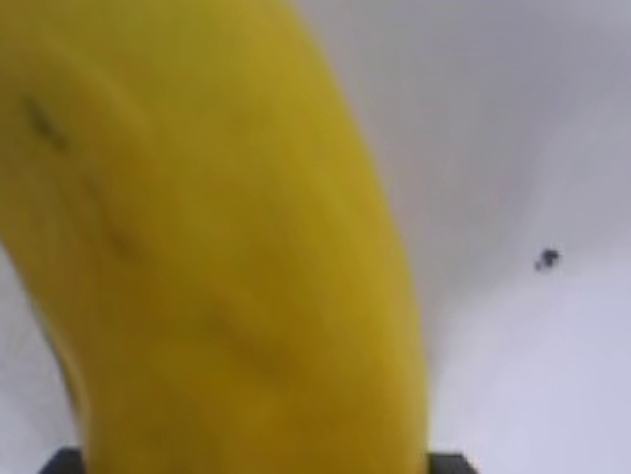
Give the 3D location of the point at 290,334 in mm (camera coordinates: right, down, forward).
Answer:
(-2, 10, 103)

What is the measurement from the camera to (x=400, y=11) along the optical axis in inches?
5.07

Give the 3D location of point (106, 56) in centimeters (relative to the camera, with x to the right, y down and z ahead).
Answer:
(-2.0, -1.7, 10.1)

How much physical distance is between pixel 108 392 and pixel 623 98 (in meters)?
0.074

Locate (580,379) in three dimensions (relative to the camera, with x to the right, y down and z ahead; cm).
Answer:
(3.6, 1.9, 14.6)

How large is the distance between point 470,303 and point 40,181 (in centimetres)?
6.3

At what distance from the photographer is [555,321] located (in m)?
0.143

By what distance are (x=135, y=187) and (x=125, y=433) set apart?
0.024 metres

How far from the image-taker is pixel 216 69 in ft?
0.341

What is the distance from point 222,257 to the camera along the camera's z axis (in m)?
0.102

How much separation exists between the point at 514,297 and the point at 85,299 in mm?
62

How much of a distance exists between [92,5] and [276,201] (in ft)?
0.085

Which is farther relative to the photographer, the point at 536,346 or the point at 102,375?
the point at 536,346

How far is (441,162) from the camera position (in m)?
0.135

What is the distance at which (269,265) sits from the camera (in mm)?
103

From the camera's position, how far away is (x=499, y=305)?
14.2 centimetres

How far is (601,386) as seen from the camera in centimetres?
14.7

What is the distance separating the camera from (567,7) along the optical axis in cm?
13.0

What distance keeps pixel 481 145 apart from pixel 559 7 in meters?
0.019

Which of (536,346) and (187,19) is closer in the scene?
(187,19)

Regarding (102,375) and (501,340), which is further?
(501,340)
